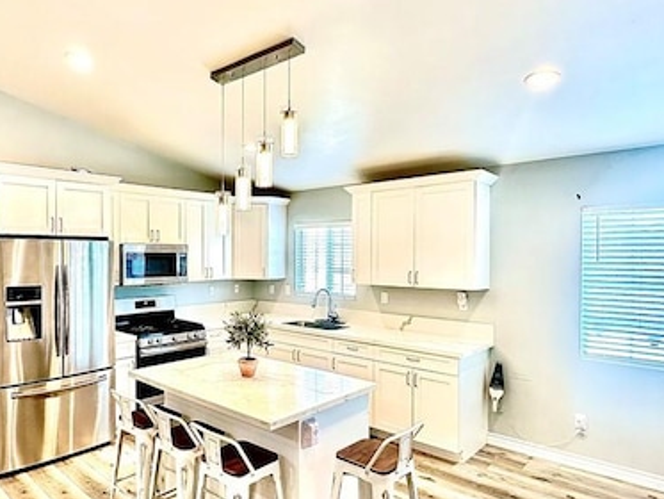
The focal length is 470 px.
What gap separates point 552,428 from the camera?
4.06 meters

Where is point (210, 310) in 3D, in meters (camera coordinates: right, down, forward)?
(-1.48, 0.74, 5.45)

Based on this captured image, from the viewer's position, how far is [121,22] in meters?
2.60

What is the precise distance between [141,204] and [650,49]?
13.0 feet

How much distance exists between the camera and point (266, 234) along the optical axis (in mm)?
5511

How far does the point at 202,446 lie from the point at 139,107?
278 cm

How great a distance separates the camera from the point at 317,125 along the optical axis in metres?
3.74

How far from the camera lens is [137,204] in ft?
14.4

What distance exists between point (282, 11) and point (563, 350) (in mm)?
3343

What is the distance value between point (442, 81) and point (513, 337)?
2368 millimetres

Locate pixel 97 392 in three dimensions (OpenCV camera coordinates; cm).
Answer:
(-205, 124, 381)

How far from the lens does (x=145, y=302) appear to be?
4.71 metres

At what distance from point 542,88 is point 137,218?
11.5 ft

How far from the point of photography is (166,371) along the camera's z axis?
9.62 ft

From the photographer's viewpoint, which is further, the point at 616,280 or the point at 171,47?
the point at 616,280

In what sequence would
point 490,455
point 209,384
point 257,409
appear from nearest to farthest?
point 257,409
point 209,384
point 490,455

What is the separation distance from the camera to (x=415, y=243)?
14.5 ft

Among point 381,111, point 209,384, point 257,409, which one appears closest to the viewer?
point 257,409

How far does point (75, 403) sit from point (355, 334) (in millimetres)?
2566

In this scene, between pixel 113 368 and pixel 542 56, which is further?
pixel 113 368

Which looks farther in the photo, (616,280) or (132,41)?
(616,280)

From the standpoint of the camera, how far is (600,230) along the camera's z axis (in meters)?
3.89

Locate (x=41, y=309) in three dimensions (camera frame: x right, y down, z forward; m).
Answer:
(-2.31, 0.47, 3.44)
